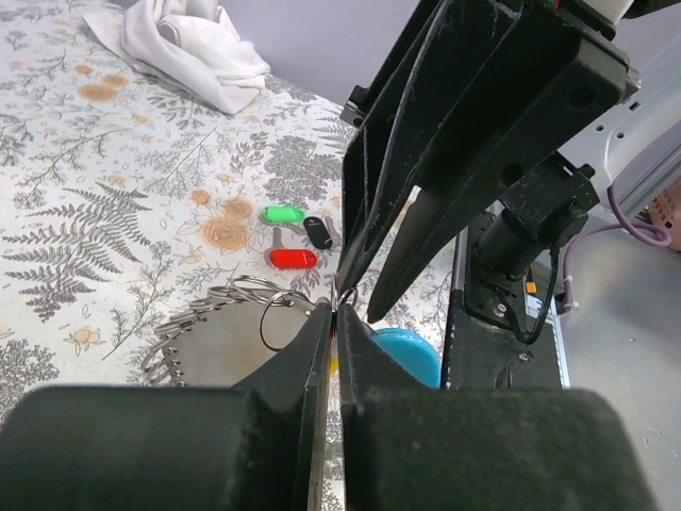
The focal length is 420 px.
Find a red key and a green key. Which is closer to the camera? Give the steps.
Red key: pixel (284, 258), depth ≈ 39.2 cm
Green key: pixel (275, 213), depth ≈ 43.1 cm
Compare the depths: 39.2 < 43.1
Answer: red key
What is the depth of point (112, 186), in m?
0.39
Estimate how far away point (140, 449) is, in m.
0.03
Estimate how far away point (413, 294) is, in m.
0.42
